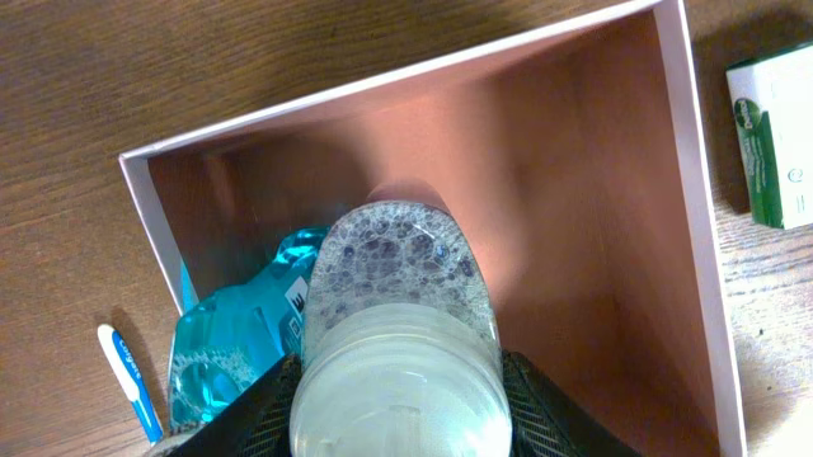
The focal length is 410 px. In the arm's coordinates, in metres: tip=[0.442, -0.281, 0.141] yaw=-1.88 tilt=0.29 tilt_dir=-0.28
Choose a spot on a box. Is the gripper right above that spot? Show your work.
Box: pixel (769, 80)
Spot straight below the gripper: (403, 375)
Gap right in the picture ≈ 0.171 m
Gap up in the picture ≈ 0.089 m
Picture right, in the arm's axes = (cos(yaw), sin(yaw)) = (cos(-1.88), sin(-1.88)) = (-0.304, -0.953)
Picture up, in the arm's axes = (-sin(yaw), cos(yaw)) = (0.953, -0.304)
Move = gap right × picture right + gap up × picture up = 0.171 × (-0.304, -0.953) + 0.089 × (0.953, -0.304) = (0.033, -0.190) m
Goal = tip + move = (0.442, -0.281) + (0.033, -0.190) = (0.475, -0.471) m
Length of the move = √(0.033² + (-0.190)²) = 0.193 m
Lined up (within 0.02 m)? 0.193 ≥ 0.02, so no
